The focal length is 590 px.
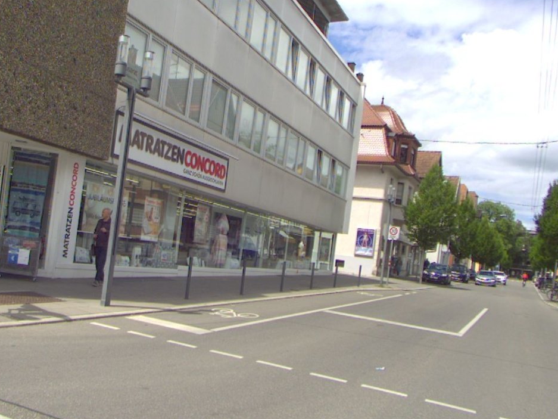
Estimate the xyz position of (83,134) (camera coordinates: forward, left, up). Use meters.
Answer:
(12.28, 4.21, 1.58)

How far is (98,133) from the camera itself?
12772 millimetres

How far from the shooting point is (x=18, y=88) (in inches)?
414

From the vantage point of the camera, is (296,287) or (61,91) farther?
(296,287)

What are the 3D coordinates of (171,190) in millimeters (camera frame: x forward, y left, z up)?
(17850, 3328, 572)

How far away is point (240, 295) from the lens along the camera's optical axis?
51.7ft

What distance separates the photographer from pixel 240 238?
24.4 meters

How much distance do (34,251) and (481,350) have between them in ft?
30.5

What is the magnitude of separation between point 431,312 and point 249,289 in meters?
6.06

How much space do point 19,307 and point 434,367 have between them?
647cm

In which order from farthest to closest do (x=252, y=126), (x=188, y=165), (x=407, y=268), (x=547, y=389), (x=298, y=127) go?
(x=407, y=268), (x=298, y=127), (x=252, y=126), (x=188, y=165), (x=547, y=389)

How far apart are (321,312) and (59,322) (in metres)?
8.11

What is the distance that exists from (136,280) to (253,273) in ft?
28.2

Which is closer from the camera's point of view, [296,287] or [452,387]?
[452,387]

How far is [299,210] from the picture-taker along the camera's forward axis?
2630cm

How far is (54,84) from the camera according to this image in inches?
448

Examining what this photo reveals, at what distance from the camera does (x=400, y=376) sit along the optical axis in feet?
26.9

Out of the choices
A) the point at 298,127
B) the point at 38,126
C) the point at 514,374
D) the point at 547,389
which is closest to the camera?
the point at 547,389

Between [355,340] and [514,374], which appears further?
[355,340]

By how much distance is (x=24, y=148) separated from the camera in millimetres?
12297

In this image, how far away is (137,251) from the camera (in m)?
15.7

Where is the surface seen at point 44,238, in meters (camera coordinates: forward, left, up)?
(12.80, 5.36, -0.63)

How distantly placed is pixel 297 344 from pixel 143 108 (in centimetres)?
780
